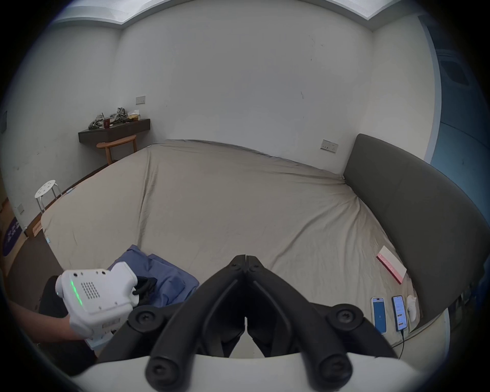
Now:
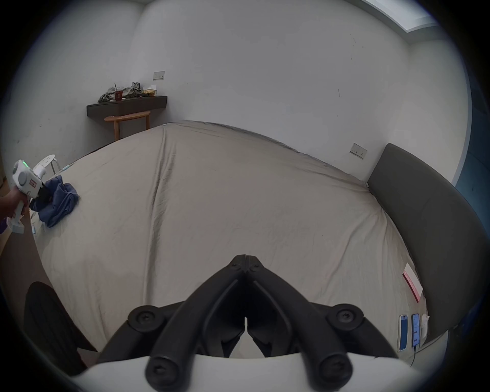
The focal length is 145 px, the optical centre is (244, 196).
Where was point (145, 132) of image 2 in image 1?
[133, 155]
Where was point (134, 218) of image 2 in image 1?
[127, 222]
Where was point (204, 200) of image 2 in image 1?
[177, 206]
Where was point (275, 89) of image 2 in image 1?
[242, 102]
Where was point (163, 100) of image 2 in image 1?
[147, 123]
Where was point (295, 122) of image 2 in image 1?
[264, 129]
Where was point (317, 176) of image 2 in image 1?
[283, 176]
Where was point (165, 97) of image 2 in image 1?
[148, 120]
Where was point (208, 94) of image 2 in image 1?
[185, 114]
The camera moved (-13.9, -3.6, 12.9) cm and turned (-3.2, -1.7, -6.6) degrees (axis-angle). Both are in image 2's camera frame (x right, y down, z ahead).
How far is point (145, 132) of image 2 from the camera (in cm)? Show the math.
Same point in image 1: (133, 155)
Lens distortion: too large to triangulate
Depth ≈ 83.3 cm
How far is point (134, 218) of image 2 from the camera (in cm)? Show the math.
Same point in image 1: (127, 222)
Lens distortion: too large to triangulate
Depth ≈ 31.7 cm
